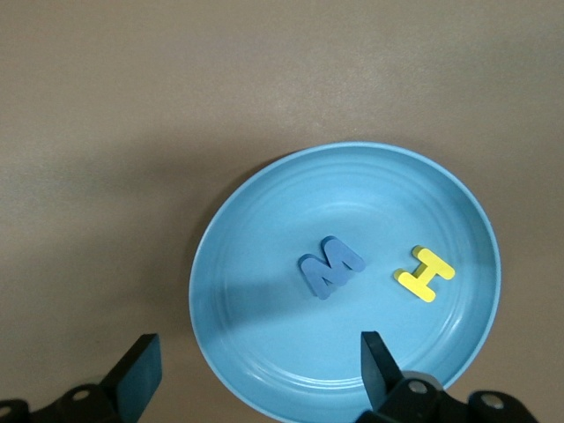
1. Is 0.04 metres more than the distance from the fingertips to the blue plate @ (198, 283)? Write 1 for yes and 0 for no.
0
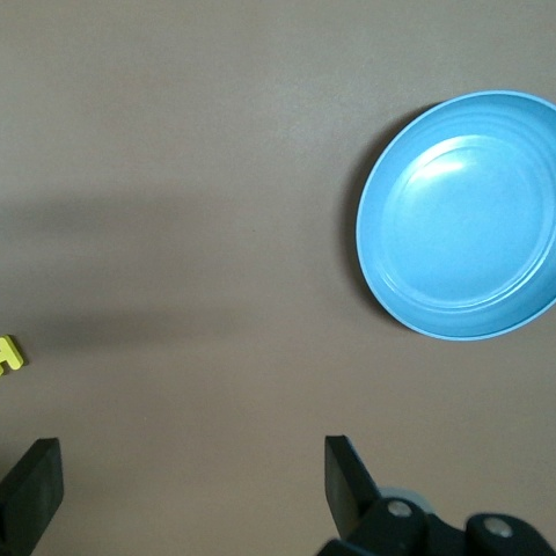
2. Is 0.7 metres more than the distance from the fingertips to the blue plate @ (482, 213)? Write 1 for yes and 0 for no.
1
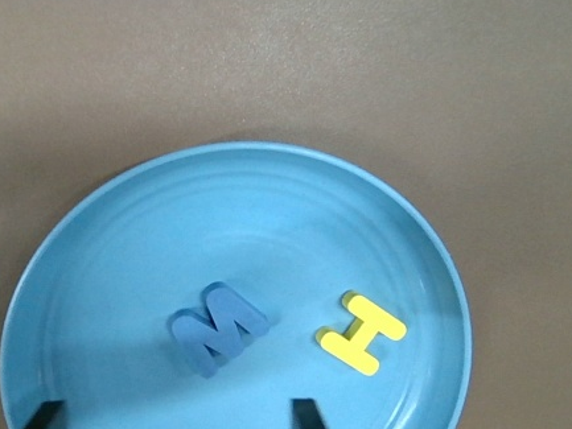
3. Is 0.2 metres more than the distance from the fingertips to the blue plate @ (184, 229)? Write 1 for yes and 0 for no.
1
